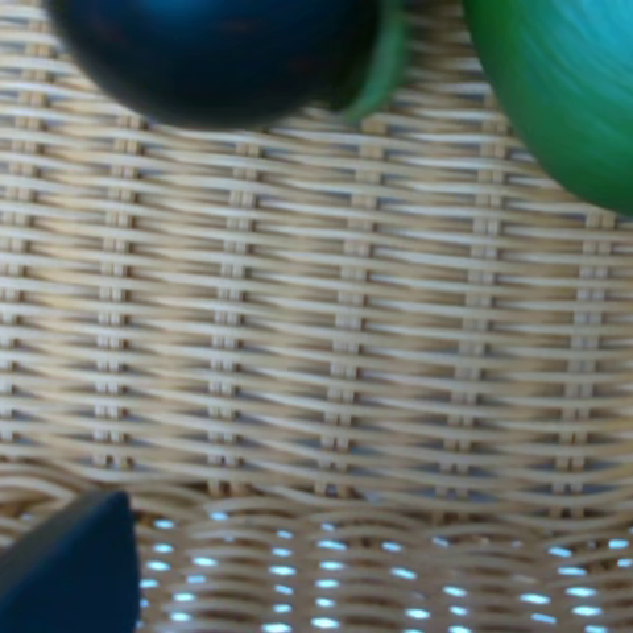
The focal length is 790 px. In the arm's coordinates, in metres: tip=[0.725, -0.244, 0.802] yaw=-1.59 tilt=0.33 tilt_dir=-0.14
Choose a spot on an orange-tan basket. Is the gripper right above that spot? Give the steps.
Orange-tan basket: pixel (389, 383)
Where the gripper would land: (423, 434)
Offset right in the picture ≈ -0.007 m
Offset up in the picture ≈ 0.013 m
Picture right, in the arm's axes = (cos(yaw), sin(yaw)) = (cos(-1.59), sin(-1.59)) = (-0.019, -1.000)
Picture up, in the arm's axes = (-sin(yaw), cos(yaw)) = (1.000, -0.019)
Move = offset right × picture right + offset up × picture up = -0.007 × (-0.019, -1.000) + 0.013 × (1.000, -0.019) = (0.013, 0.007) m
Goal = tip + move = (0.725, -0.244) + (0.013, 0.007) = (0.738, -0.237) m
Distance to move = √(0.013² + 0.007²) = 0.015 m
Lined up (within 0.02 m)? 0.015 < 0.02, so yes
